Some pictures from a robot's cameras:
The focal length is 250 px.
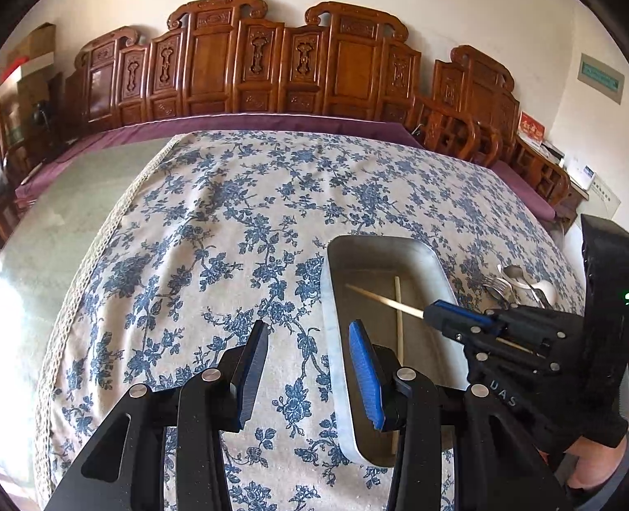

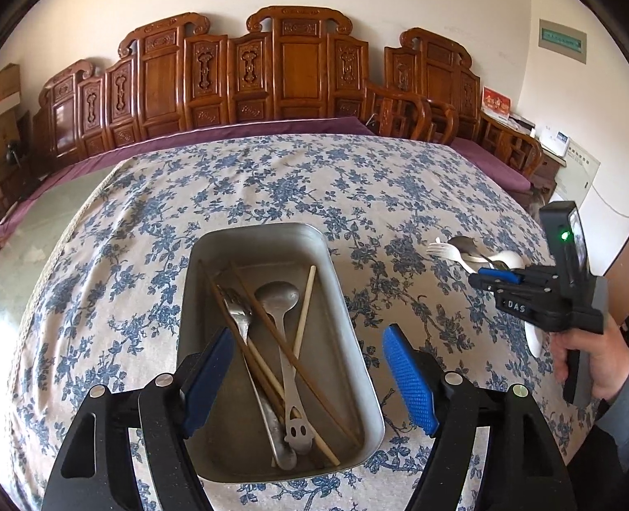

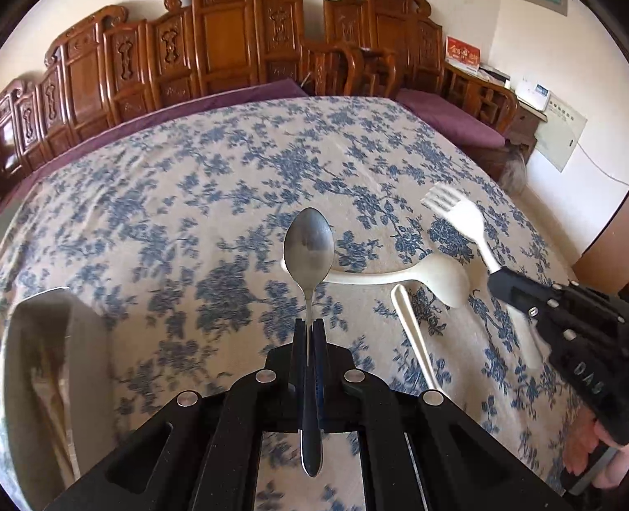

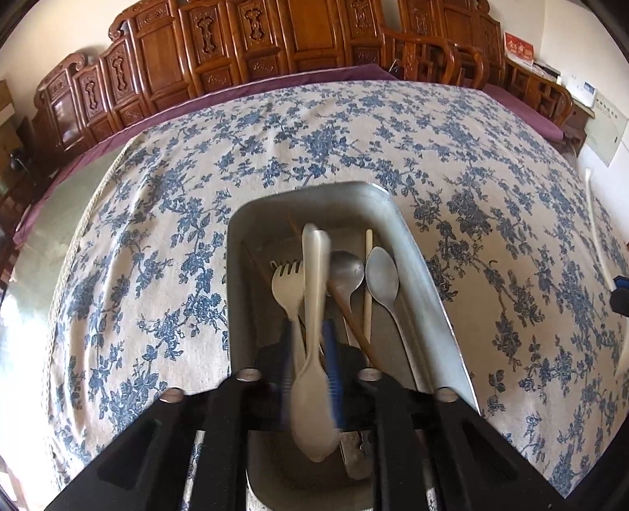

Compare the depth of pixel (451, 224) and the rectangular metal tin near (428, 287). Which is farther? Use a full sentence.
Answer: Comparing the rectangular metal tin near (428, 287) and pixel (451, 224), the more distant object is pixel (451, 224).
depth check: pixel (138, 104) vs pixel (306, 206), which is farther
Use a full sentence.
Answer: From the camera's viewpoint, the farther of pixel (138, 104) and pixel (306, 206) is pixel (138, 104).
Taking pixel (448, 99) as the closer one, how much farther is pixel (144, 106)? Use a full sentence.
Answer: Along the optical axis, pixel (144, 106) lies beyond pixel (448, 99) by 435 mm.
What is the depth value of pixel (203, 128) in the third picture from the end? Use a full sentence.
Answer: Pixel (203, 128) in the third picture from the end appears at a camera distance of 1023 mm.
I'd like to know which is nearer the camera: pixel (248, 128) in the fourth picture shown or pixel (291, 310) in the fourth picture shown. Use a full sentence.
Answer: Of the two, pixel (248, 128) in the fourth picture shown and pixel (291, 310) in the fourth picture shown, the one nearest the camera is pixel (291, 310) in the fourth picture shown.
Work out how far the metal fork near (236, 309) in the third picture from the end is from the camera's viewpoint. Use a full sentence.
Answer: Seen from the camera, the metal fork near (236, 309) in the third picture from the end lies at a depth of 205 mm.
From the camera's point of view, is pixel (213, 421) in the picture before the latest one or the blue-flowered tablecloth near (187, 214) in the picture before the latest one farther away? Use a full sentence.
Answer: Between the blue-flowered tablecloth near (187, 214) in the picture before the latest one and pixel (213, 421) in the picture before the latest one, the one lying at greater depth is the blue-flowered tablecloth near (187, 214) in the picture before the latest one.
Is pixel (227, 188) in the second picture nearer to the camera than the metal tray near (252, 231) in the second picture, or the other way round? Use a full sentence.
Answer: Depth-wise, of the metal tray near (252, 231) in the second picture and pixel (227, 188) in the second picture, the nearer is the metal tray near (252, 231) in the second picture.
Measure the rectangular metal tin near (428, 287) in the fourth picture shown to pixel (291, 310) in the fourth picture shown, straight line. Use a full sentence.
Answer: The rectangular metal tin near (428, 287) in the fourth picture shown and pixel (291, 310) in the fourth picture shown are 89 mm apart.
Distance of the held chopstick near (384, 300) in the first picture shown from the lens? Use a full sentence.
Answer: The held chopstick near (384, 300) in the first picture shown appears at a camera distance of 250 mm.
